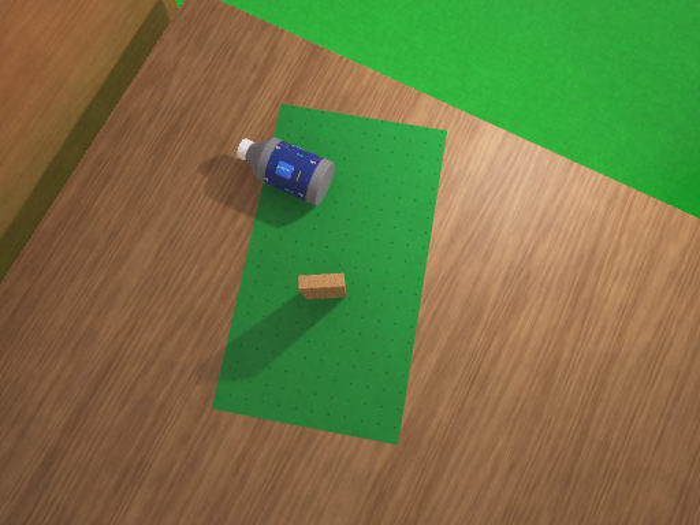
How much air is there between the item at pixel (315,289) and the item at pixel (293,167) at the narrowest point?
Roughly 114 mm.

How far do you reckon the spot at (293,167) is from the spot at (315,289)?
Roughly 181 mm.

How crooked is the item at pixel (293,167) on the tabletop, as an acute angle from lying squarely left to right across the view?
Roughly 25°.

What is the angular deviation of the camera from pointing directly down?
Roughly 11°.

